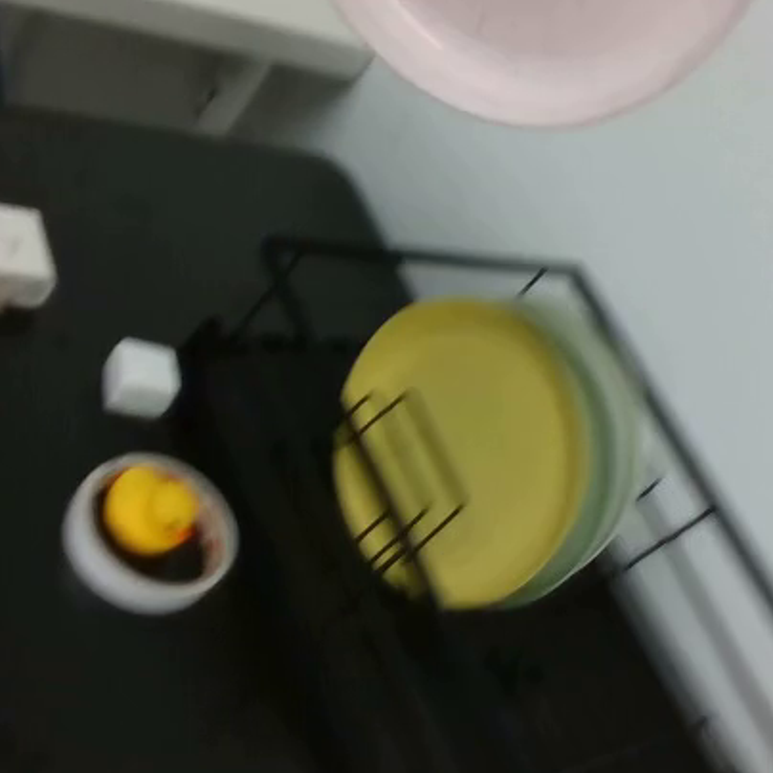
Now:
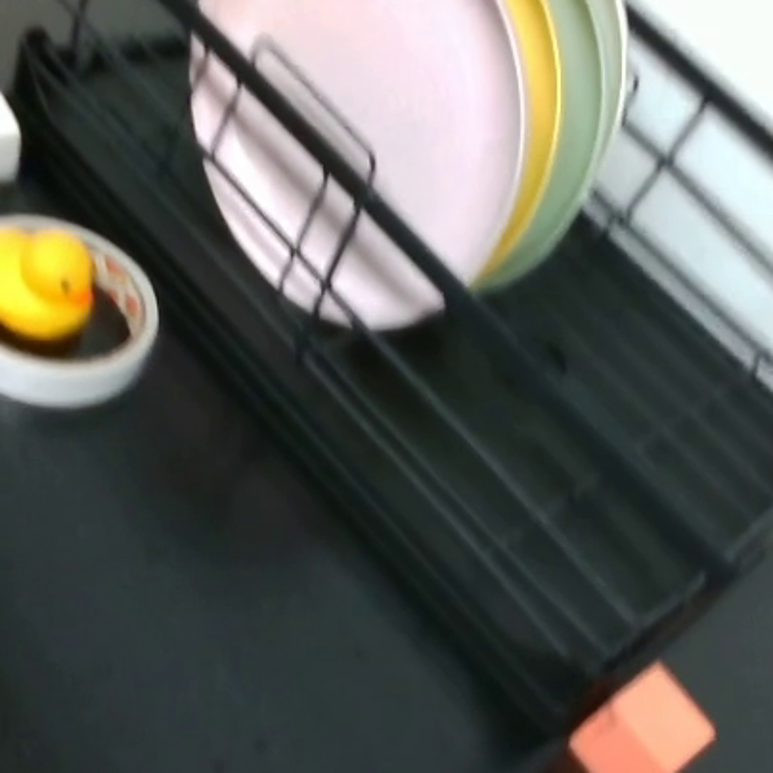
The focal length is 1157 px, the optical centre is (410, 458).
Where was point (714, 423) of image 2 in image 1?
[642, 769]
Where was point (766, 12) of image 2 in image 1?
[771, 463]
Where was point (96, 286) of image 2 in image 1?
[194, 527]
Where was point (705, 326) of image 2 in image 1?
[664, 679]
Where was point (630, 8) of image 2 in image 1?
[672, 417]
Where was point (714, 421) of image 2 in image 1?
[642, 767]
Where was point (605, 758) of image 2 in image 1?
out of view
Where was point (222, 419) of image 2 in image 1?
[249, 657]
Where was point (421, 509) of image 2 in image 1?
out of view
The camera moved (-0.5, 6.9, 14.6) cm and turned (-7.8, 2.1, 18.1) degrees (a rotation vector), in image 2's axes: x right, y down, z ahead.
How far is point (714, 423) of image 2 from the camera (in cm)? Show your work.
Same point in image 1: (642, 769)
Lens distortion: small
Corrected for the turn = (642, 769) rotated by (7.8, -2.1, -18.1) degrees = (652, 528)
Shift in y = 528 - 423 = 105 px
Pixels from centre = 528 - 458 = 70 px
Depth = (focal length * move down - pixels from centre * move ahead) / shift = (1157 * 6.9 - 70 * 14.6) / 105 = (7983.3 - 1022) / 105 = 6961.3 / 105 = 66.3 cm
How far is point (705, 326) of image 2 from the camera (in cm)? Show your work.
Same point in image 1: (664, 679)
Lens distortion: small
Corrected for the turn = (664, 679) rotated by (7.8, -2.1, -18.1) degrees = (648, 439)
Shift in y = 439 - 326 = 113 px
Pixels from centre = 439 - 458 = -19 px
Depth = (focal length * move down - pixels from centre * move ahead) / shift = (1157 * 6.9 - (-19) * 14.6) / 113 = (7983.3 - (-277.4)) / 113 = 8260.7 / 113 = 73.1 cm
